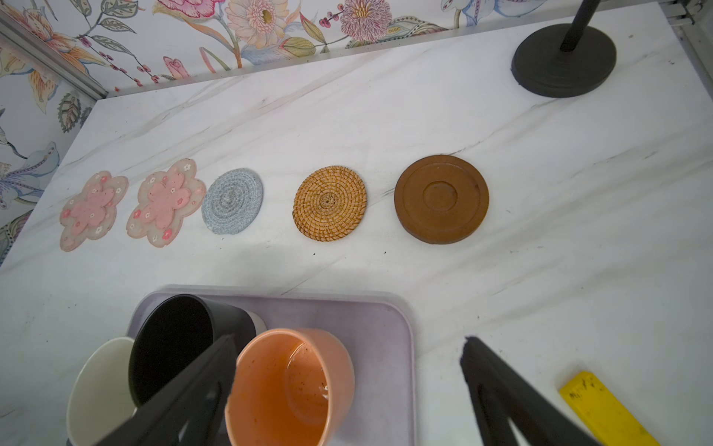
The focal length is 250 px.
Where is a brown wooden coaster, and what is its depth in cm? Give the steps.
Location: (442, 199)
Endpoints: (394, 199), (488, 199)
Size in pixels = 488 - 394 = 94 px
Physical size ≈ 10.8 cm
Depth = focal length * physical size / size in pixels = 250 * 10.8 / 94 = 28.7 cm
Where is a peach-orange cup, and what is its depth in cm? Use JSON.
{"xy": [290, 398], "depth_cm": 26.2}
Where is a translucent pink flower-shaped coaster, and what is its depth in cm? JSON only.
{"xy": [172, 192], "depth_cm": 43.7}
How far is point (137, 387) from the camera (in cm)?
21.1
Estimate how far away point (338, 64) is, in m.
0.454
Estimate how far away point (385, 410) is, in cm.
24.4
